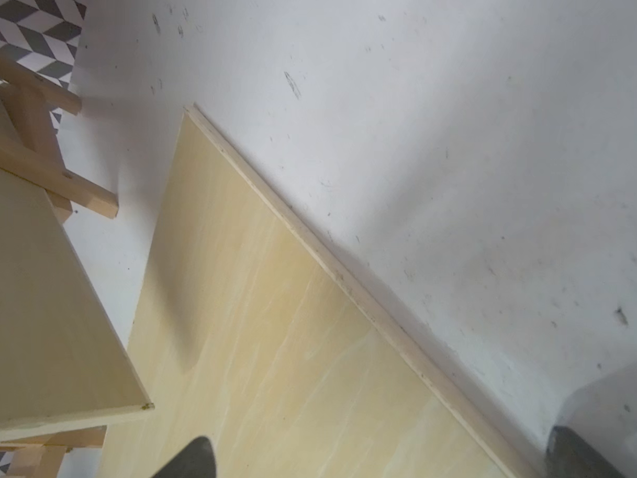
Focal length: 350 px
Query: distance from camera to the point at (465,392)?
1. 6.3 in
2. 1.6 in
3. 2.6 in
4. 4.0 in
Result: 4
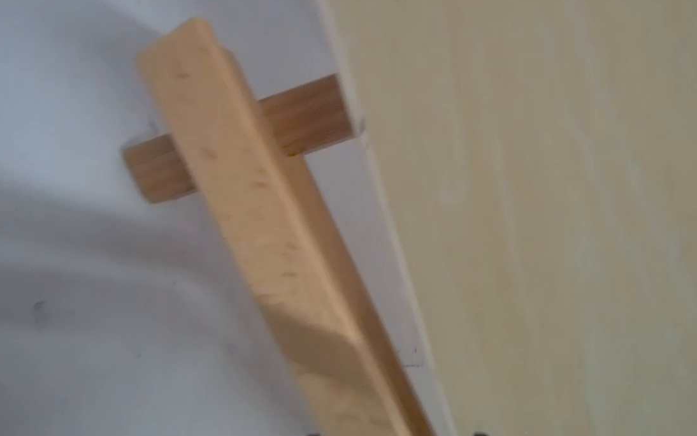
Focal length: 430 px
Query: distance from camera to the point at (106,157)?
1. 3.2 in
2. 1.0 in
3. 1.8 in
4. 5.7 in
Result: 4
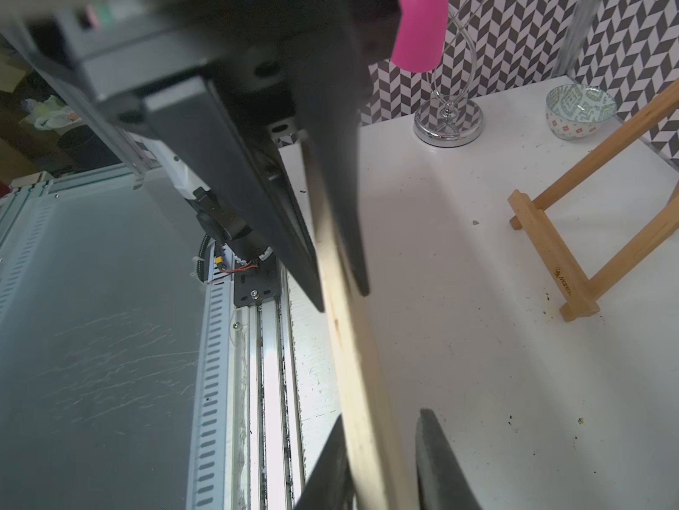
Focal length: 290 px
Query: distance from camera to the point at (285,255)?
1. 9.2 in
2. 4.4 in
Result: 2
